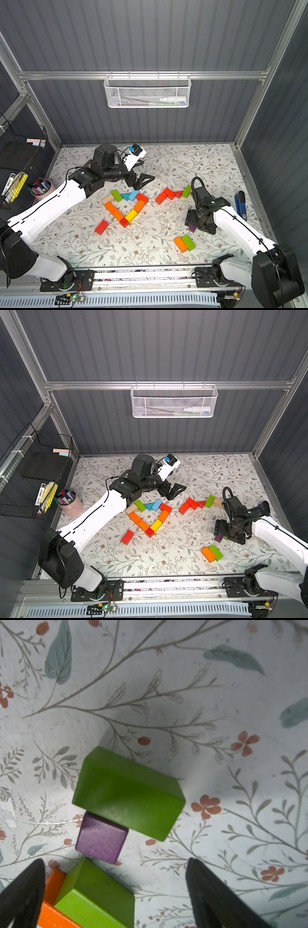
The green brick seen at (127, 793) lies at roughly 9.7 cm from the camera.
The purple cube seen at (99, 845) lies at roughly 10.8 cm from the camera.
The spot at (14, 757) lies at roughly 11.3 cm from the camera.
